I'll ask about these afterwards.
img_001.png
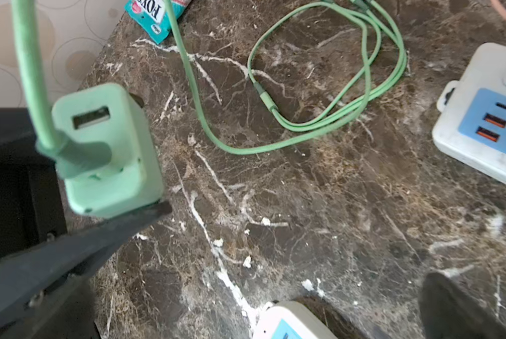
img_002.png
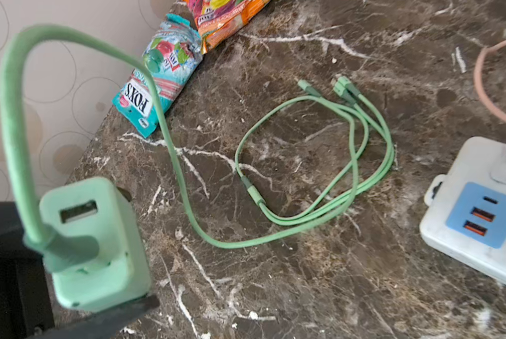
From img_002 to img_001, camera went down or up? down
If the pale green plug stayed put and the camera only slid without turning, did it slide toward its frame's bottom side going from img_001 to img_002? no
